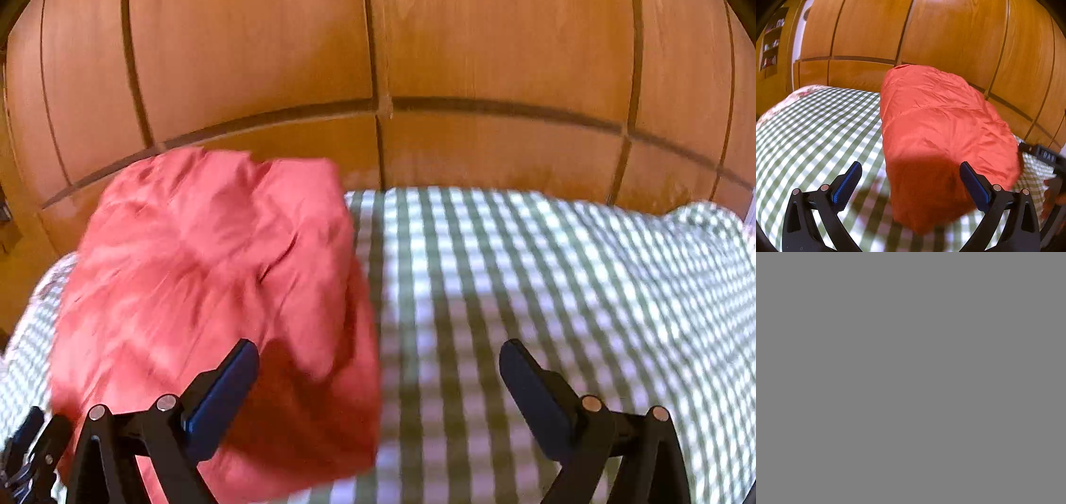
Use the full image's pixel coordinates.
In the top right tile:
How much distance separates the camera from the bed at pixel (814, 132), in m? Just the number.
0.197

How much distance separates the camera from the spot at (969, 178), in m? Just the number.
0.085

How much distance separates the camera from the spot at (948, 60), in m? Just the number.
0.380

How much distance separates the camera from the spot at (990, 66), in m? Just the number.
0.354

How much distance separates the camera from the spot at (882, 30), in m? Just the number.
0.341

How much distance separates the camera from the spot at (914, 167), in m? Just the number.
0.115

